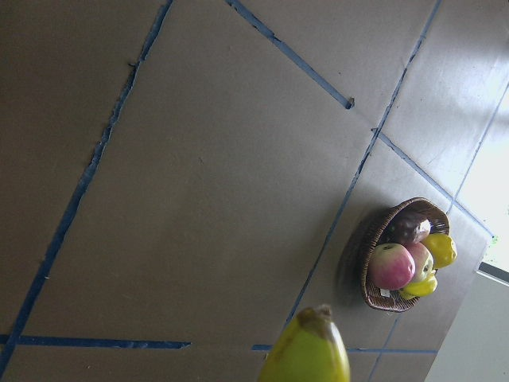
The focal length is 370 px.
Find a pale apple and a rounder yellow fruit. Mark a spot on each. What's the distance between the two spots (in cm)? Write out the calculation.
Pale apple: pixel (391, 267), depth ≈ 62.0 cm
Rounder yellow fruit: pixel (441, 244), depth ≈ 74.5 cm
Gap in the image plane ≈ 14.7 cm
Depth gap = 74.5 − 62.0 = 12.5 cm
Total distance = √(gap in the image plane² + depth gap²) = √(14.7² + 12.5²) = 19.3 cm
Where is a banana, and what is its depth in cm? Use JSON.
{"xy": [308, 353], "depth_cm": 13.1}
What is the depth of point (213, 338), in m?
0.51
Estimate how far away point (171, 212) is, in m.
0.41
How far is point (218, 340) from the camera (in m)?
0.52
